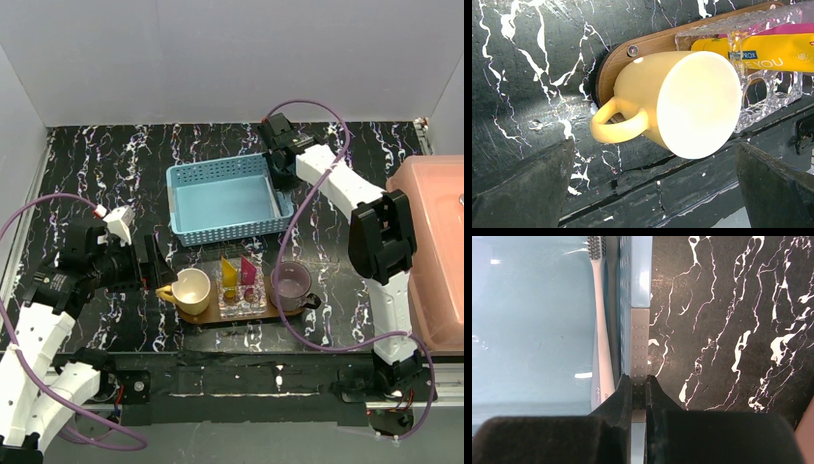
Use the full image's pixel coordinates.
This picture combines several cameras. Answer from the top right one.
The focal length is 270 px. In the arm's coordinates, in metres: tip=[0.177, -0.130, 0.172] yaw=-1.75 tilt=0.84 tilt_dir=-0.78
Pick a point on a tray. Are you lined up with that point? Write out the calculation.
Tray: pixel (667, 39)
Spot straight below the gripper: (624, 130)
Offset right in the picture ≈ 0.094 m
Offset up in the picture ≈ 0.066 m
Picture right, in the arm's axes = (cos(yaw), sin(yaw)) = (cos(-1.75), sin(-1.75)) = (-0.178, -0.984)
Picture up, in the arm's axes = (-sin(yaw), cos(yaw)) = (0.984, -0.178)
Move = offset right × picture right + offset up × picture up = 0.094 × (-0.178, -0.984) + 0.066 × (0.984, -0.178) = (0.048, -0.104) m
Target = tip + move = (0.177, -0.130) + (0.048, -0.104) = (0.225, -0.234) m
Length of the move = √(0.048² + (-0.104)²) = 0.115 m
Lined up (within 0.02 m)? 0.115 ≥ 0.02, so no
